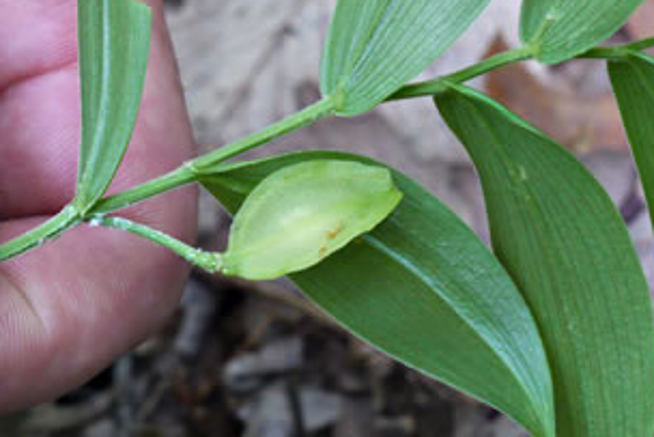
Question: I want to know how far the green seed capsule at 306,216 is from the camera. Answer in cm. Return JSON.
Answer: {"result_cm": 16.1}

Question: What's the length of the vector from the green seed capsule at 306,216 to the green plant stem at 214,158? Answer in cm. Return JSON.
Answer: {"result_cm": 1.5}

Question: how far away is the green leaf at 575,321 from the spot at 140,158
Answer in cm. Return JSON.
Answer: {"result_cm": 6.9}

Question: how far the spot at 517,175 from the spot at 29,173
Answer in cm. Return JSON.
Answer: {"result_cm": 7.4}

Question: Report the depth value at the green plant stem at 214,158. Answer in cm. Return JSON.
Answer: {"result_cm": 16.7}

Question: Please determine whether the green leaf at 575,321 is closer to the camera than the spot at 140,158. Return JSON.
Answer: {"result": true}

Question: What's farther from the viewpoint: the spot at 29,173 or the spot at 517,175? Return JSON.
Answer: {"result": "spot at 29,173"}

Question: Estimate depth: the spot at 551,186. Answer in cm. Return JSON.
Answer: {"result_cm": 17.3}

